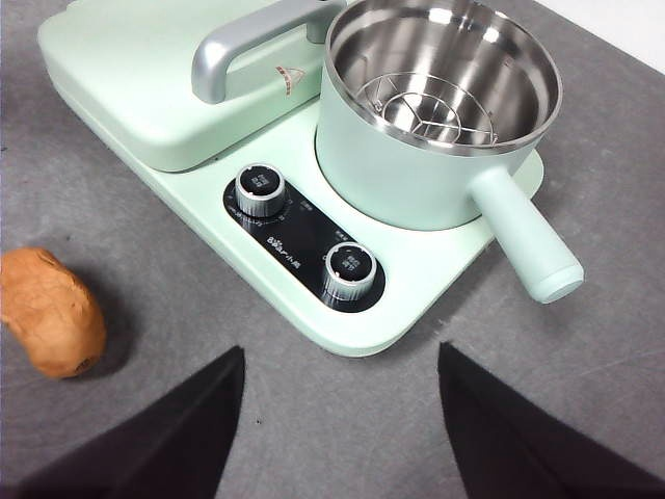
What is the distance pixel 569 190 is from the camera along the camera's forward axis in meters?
0.464

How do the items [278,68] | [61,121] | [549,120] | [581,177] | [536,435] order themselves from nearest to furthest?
[536,435] → [549,120] → [278,68] → [61,121] → [581,177]

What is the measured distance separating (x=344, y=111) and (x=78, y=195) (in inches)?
9.29

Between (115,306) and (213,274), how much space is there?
2.77 inches

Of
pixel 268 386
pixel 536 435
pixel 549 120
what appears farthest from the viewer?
pixel 268 386

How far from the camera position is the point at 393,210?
32.3 cm

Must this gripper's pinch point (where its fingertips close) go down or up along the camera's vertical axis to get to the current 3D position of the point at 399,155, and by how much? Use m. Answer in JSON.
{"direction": "up", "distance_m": 0.085}

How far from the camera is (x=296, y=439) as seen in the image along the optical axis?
306 millimetres

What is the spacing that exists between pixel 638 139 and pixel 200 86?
1.539 feet

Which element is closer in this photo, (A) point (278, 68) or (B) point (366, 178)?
(B) point (366, 178)

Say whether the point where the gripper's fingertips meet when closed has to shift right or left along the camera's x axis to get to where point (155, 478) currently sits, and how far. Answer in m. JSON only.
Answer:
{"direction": "left", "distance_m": 0.031}

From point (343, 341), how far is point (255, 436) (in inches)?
3.41

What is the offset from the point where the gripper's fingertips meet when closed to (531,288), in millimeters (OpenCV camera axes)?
(107, -7, 142)

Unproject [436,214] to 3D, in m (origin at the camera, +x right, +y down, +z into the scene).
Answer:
(0.066, -0.023, 0.323)

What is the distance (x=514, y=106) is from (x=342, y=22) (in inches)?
5.38

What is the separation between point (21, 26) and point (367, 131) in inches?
16.68

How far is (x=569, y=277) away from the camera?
254mm

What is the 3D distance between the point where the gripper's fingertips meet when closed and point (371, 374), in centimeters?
22.3

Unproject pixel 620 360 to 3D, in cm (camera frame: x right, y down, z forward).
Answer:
(22.0, 8.8, 37.1)

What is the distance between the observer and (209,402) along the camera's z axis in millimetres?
95

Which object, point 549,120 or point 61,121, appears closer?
point 549,120

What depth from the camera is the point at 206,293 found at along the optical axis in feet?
1.151

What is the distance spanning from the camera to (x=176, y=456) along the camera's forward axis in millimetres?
82

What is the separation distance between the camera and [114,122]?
326mm

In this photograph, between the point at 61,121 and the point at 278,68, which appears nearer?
the point at 278,68

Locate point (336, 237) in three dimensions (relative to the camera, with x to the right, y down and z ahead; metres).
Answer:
(-0.003, -0.007, 0.325)

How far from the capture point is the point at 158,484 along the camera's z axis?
77 mm
